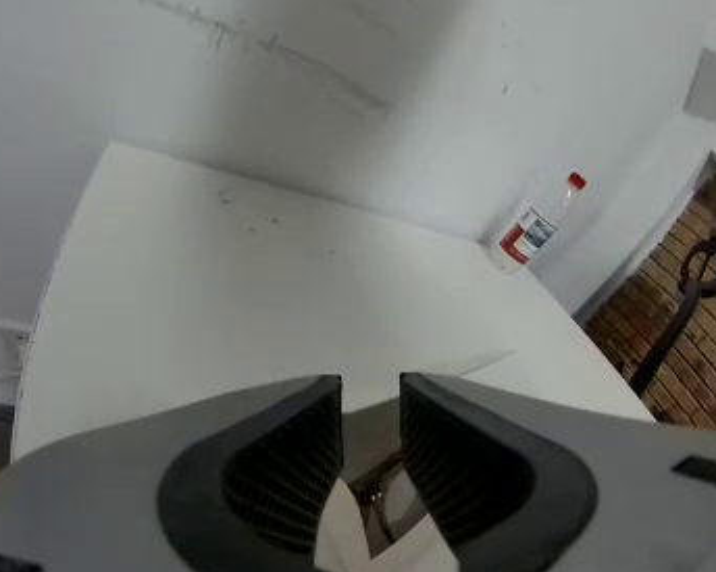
[request] Which is the more distant of pixel 286,3 and pixel 594,9?
[reply] pixel 594,9
[request] Which is the more distant of pixel 150,256 and pixel 406,69?
[reply] pixel 406,69
[request] Which is the more distant of pixel 329,173 and pixel 136,94?
[reply] pixel 329,173
[request] From pixel 406,69, how far is pixel 150,256, in centimetres? Just the number.
[reply] 32.2
[request] Tell me the distance between the camera and pixel 448,323. [centimetres] Just the number.
[reply] 35.2
